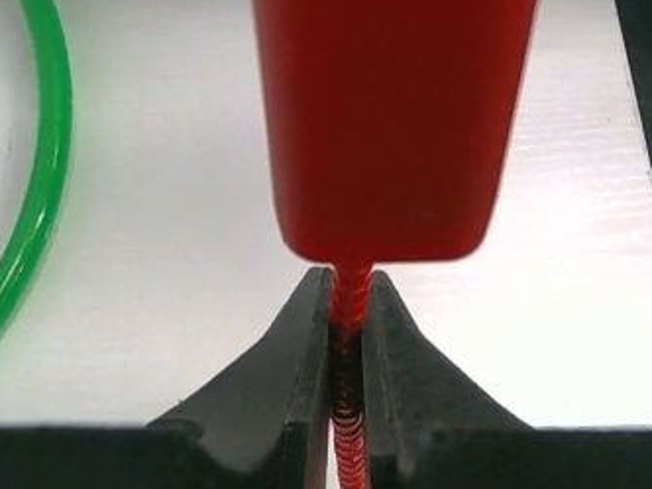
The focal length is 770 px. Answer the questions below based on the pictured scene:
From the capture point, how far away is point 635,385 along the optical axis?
0.832 feet

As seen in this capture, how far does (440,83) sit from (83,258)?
223 mm

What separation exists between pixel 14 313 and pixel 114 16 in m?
0.121

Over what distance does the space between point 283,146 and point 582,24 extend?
26.0cm

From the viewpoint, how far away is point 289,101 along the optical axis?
7.1cm

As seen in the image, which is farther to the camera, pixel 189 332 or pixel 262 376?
pixel 189 332

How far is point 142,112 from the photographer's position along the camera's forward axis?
0.288m

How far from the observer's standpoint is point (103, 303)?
26.5 cm

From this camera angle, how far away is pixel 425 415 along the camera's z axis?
0.081 meters

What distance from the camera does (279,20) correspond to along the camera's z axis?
2.54 inches

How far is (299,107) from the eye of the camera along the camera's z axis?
71 mm

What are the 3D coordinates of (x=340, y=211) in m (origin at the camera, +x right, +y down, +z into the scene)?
(0.002, -0.004, 0.082)

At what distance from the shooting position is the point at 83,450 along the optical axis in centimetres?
3.6

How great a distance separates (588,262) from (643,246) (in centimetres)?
2.2

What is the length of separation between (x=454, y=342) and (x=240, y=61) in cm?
13.4

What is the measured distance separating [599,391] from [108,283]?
170 mm

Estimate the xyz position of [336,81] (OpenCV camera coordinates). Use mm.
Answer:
(1, -15, 69)

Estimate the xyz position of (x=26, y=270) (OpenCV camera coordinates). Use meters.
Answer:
(-0.100, 0.008, 0.262)

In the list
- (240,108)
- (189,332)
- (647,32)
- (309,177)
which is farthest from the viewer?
(647,32)

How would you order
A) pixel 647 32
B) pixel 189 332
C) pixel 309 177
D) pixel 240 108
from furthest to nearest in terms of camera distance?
pixel 647 32, pixel 240 108, pixel 189 332, pixel 309 177

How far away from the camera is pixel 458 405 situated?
3.32 inches
